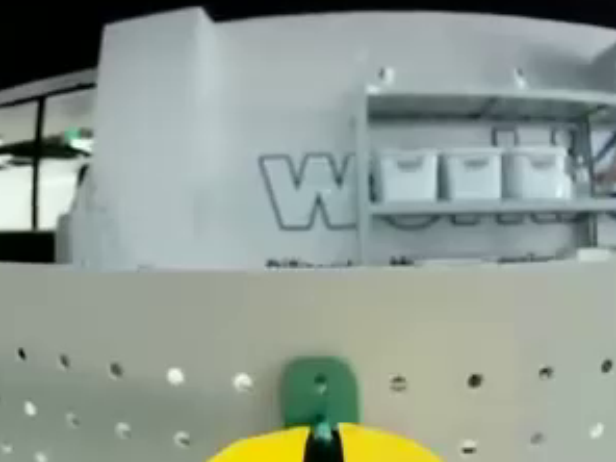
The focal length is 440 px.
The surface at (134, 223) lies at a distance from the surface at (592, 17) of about 3.37 metres.
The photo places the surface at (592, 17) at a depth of 2.37 metres.
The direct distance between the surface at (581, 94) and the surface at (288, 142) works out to 1.74 metres.
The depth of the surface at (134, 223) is 2.51 metres.
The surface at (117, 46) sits 2.56 metres from the camera.
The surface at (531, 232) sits 2.49 metres from the camera.
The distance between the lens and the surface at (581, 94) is 1.94 metres.
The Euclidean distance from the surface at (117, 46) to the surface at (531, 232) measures 2.93 metres.
